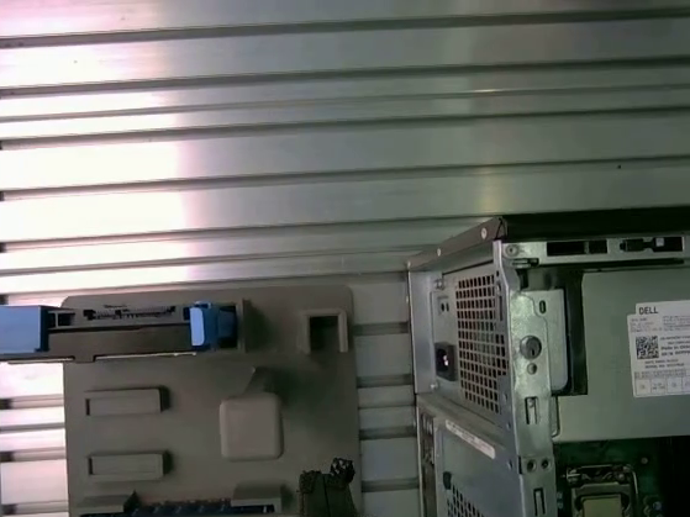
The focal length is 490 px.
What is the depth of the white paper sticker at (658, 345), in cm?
22.1
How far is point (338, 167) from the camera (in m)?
0.378
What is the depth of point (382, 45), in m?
0.380
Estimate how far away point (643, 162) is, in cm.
38.2
